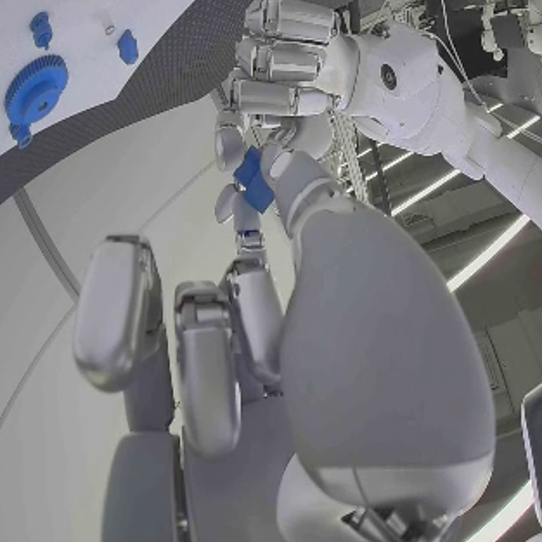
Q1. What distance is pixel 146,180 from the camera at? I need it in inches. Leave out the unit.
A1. 39.5

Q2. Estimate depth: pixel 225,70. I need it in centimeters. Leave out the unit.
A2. 50.9

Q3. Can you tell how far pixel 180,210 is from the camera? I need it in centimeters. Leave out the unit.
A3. 113.3

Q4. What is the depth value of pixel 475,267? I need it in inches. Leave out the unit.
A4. 58.6

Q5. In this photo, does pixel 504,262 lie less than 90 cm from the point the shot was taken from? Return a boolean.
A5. False

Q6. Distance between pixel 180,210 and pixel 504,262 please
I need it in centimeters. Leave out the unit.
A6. 337.7

